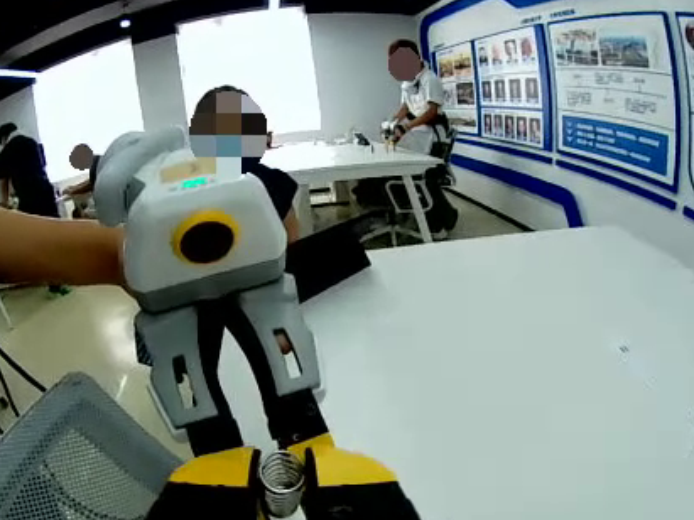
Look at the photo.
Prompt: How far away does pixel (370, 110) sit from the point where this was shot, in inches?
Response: About 172.1 in.

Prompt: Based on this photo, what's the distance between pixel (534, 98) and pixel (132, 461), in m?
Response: They're about 3.290 m apart.

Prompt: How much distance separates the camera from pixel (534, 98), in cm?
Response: Maybe 250.5 cm.

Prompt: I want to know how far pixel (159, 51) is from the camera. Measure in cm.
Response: 353.9 cm or so.

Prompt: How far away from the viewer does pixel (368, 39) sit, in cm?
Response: 403.9 cm, roughly.

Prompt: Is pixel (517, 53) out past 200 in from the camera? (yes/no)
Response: No

